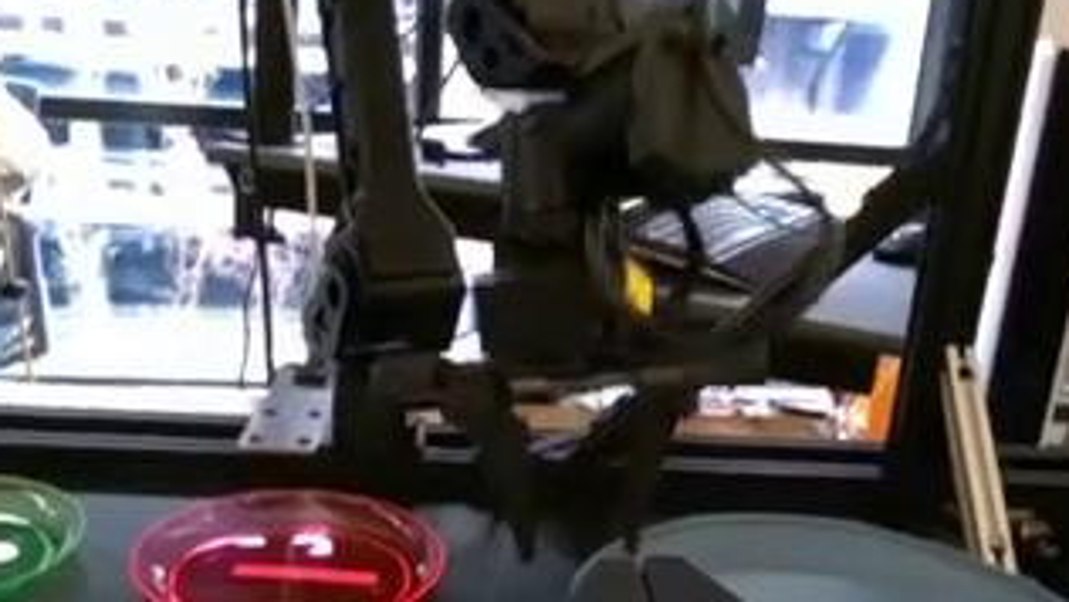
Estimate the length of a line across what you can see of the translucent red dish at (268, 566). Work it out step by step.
Real size ≈ 15.5 cm
Opposite edges: (130, 566), (444, 566)
Size in pixels = 444 - 130 = 314 px
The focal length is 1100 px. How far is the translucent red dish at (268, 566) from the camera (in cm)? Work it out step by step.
Distance = focal length × real size / size in pixels = 1100 × 15.5 / 314 = 54.3 cm
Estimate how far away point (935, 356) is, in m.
0.701
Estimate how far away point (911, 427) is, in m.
0.715
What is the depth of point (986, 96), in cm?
65.3
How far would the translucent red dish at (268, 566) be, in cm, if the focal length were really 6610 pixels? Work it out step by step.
Distance = focal length × real size / size in pixels = 6610 × 15.5 / 314 = 326.3 cm
